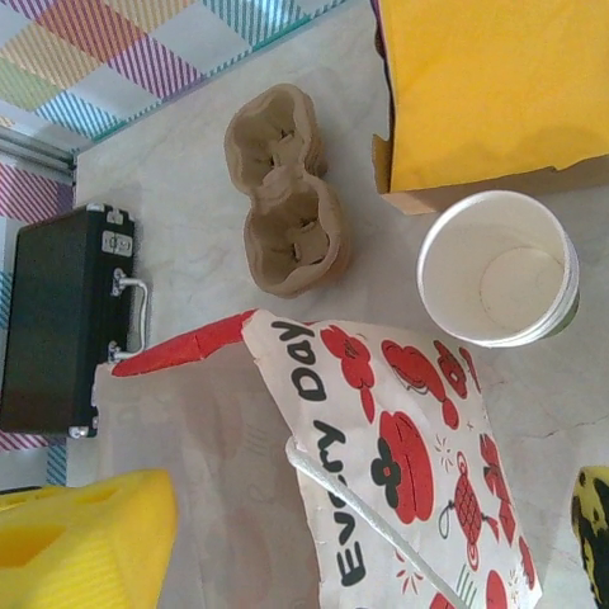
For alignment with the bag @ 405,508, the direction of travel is right.
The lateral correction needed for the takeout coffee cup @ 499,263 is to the right.
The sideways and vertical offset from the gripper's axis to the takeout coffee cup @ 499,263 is 9.6cm right and 6.1cm down.
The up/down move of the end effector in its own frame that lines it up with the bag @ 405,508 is 11.2cm down.
